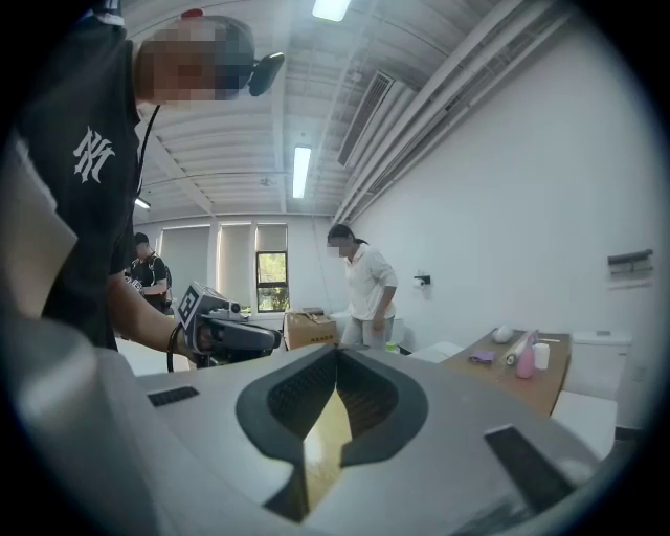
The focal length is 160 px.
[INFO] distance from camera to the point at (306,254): 3.56 m
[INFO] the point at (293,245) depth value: 3.53 m
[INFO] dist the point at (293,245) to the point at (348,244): 2.64 m
